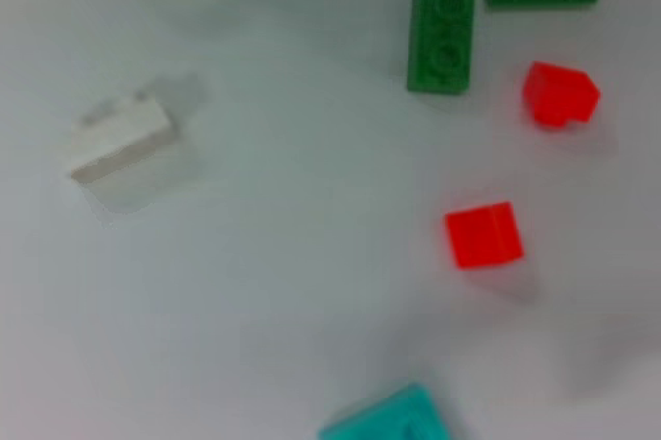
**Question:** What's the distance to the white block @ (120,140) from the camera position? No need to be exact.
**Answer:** 9 inches

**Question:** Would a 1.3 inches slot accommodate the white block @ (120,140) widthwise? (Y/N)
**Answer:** Y

